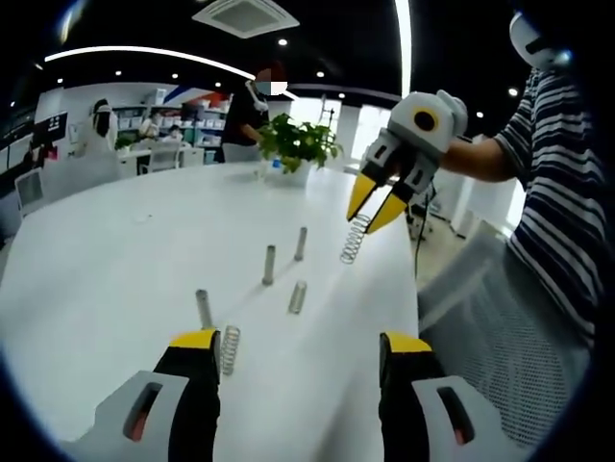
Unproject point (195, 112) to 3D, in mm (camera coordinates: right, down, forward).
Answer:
(-2014, -2322, 2820)

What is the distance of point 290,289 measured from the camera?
0.281 meters

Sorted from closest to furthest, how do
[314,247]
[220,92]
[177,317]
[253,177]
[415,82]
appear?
[177,317]
[314,247]
[253,177]
[415,82]
[220,92]

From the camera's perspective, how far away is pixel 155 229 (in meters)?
0.345

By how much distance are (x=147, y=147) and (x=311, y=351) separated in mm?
3203

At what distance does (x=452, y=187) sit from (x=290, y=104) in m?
4.793

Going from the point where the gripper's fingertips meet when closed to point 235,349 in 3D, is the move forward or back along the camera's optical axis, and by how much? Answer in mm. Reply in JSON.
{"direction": "forward", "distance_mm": 59}

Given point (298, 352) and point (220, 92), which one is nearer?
point (298, 352)

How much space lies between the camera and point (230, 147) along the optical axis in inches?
51.21

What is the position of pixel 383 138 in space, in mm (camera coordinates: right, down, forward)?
(92, -117, 204)

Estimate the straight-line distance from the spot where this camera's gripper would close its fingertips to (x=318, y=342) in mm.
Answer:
106

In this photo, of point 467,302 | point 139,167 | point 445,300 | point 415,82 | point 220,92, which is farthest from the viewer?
point 220,92

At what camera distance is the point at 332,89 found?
3904 mm

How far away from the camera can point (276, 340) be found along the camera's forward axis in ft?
0.648

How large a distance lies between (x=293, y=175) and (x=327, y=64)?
398.5 cm

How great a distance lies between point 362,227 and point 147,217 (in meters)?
0.482

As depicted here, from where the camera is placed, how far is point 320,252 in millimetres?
389

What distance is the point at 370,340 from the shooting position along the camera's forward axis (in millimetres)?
215

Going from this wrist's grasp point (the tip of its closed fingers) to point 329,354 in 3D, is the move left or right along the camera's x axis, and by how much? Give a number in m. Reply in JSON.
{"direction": "right", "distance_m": 0.022}

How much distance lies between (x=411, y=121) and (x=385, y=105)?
531.8 centimetres

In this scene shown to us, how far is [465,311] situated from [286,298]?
0.847 feet

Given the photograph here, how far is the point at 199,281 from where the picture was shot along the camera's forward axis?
252 millimetres

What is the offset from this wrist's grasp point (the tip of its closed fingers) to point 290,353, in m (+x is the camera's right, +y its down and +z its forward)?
(-0.018, 0.060, 0.070)

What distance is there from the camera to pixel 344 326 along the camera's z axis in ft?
0.757

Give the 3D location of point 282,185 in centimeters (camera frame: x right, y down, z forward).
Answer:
(-9.7, -23.4, 87.3)

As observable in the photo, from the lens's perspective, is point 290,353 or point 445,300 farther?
point 445,300

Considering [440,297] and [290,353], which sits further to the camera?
[440,297]
